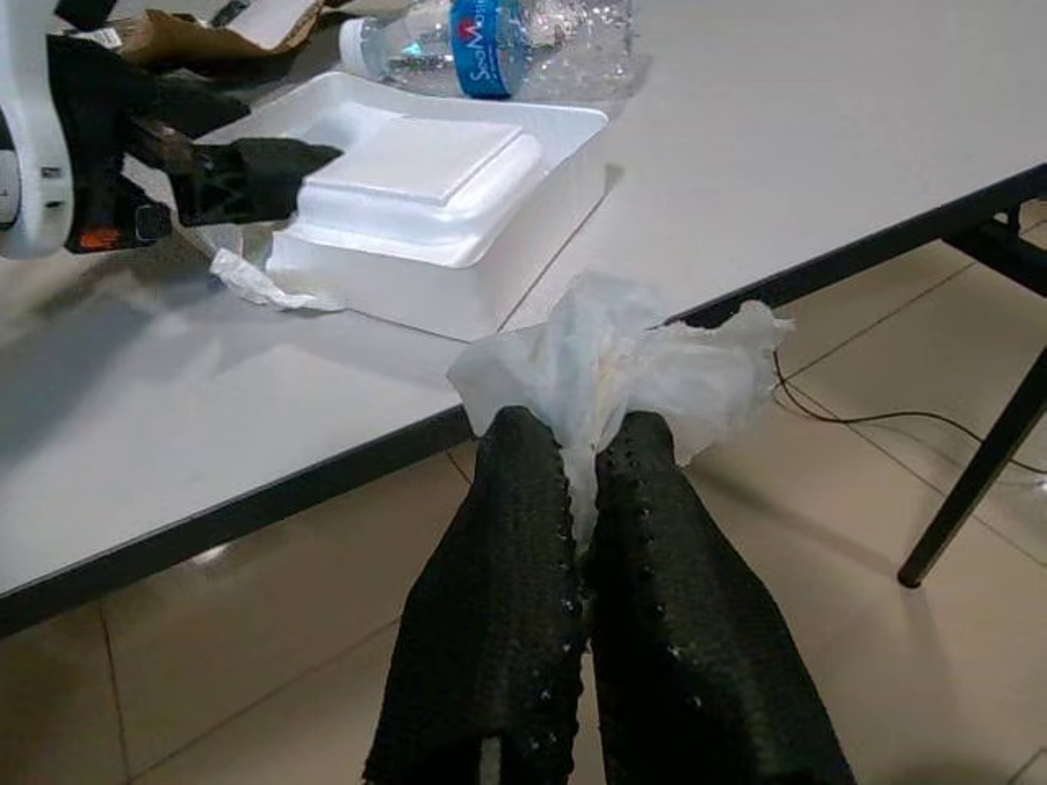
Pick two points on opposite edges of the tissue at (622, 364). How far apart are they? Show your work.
Physical size ≈ 3.0 cm
Endpoints: (566, 292), (694, 456)
Apparent size = √((694 - 566)² + (456 - 292)²) = 208 px
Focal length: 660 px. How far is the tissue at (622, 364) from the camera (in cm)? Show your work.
Distance from the camera = focal length · physical size / apparent size = 660 · 3.0 / 208 = 9.5 cm
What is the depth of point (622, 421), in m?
0.086
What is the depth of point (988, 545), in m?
0.865
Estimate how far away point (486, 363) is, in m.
0.095
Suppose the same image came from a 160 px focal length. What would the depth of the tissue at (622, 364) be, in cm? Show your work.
Distance from the camera = focal length · physical size / apparent size = 160 · 3.0 / 208 = 2.3 cm
